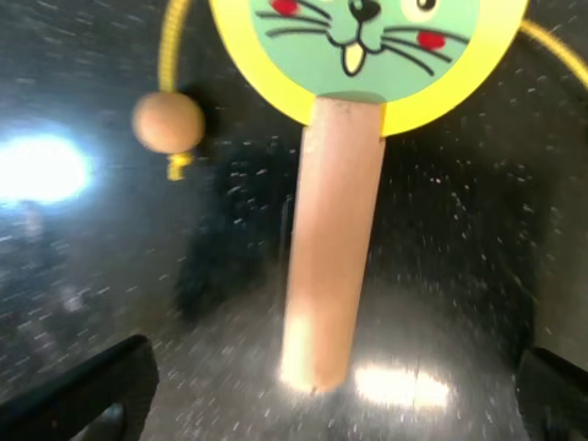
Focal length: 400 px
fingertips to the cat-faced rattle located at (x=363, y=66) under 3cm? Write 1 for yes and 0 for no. 0
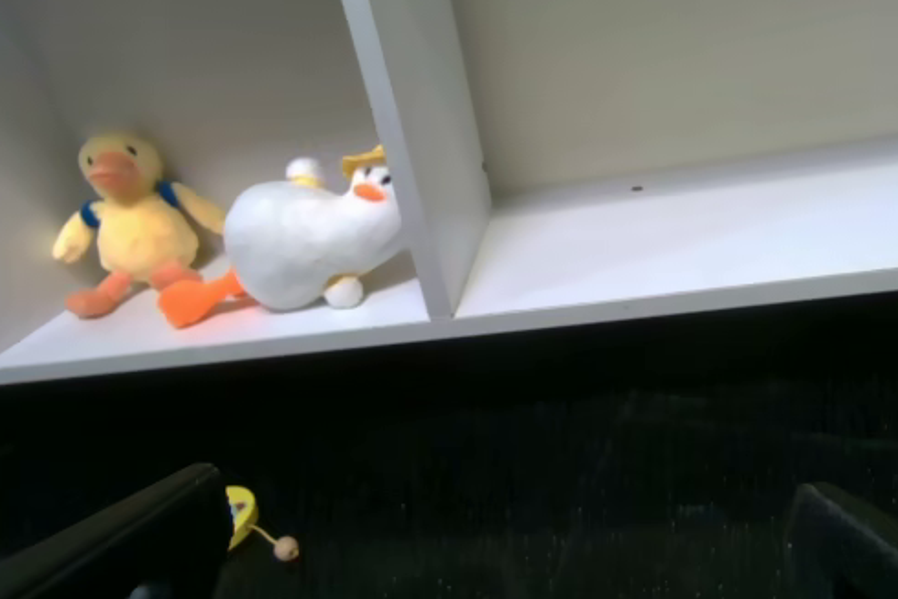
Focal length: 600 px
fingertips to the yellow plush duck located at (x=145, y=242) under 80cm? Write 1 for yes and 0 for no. 1
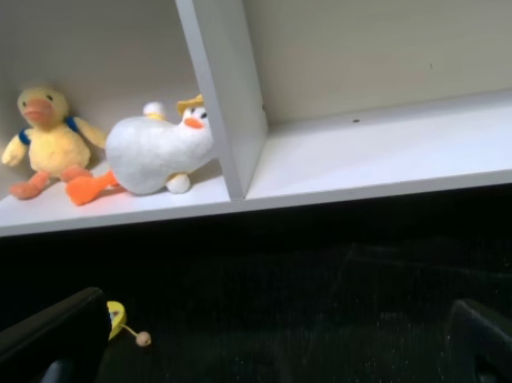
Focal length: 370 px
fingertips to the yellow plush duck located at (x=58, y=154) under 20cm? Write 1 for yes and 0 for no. 0
